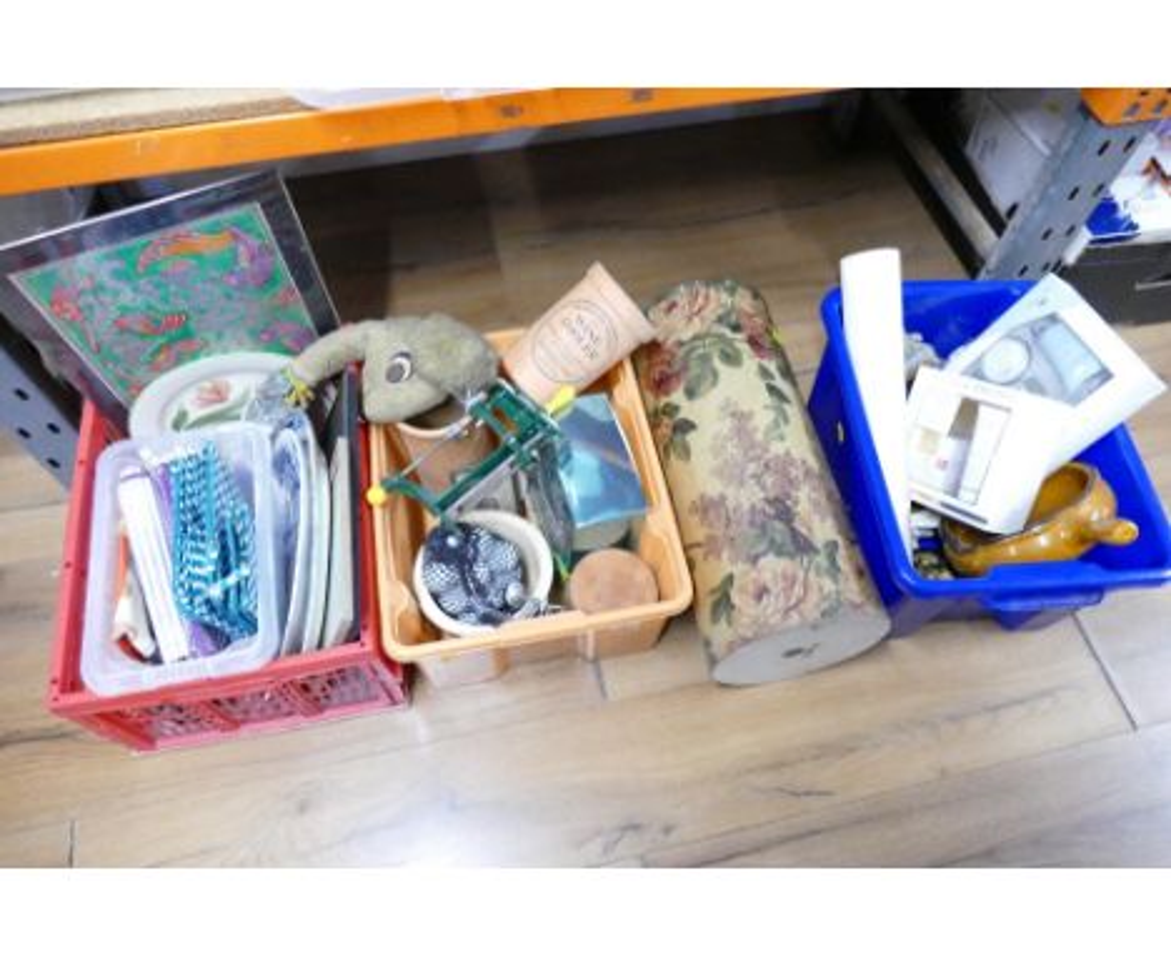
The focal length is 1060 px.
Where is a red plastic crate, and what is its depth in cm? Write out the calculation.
Location: (226, 694)
Opposite edges: (58, 609), (404, 704)
Size in the image = sqrt((404 - 58)^2 + (704 - 609)^2) = 359 px
True size: about 35.9 cm
Distance = focal length * true size / size in the image = 1060 * 35.9 / 359 = 106.0 cm
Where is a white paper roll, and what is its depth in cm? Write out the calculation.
Location: (879, 364)
Opposite edges: (866, 251), (909, 556)
Size in the image = sqrt((909 - 866)^2 + (556 - 251)^2) = 308 px
True size: about 32.0 cm
Distance = focal length * true size / size in the image = 1060 * 32.0 / 308 = 110.1 cm
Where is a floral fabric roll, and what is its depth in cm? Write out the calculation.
Location: (751, 491)
Opposite edges: (686, 286), (806, 671)
Size in the image = sqrt((806 - 686)^2 + (671 - 286)^2) = 403 px
True size: about 40.8 cm
Distance = focal length * true size / size in the image = 1060 * 40.8 / 403 = 107.3 cm
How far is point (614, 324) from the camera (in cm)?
111.2
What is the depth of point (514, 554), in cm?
110.7
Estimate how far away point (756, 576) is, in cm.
103.2
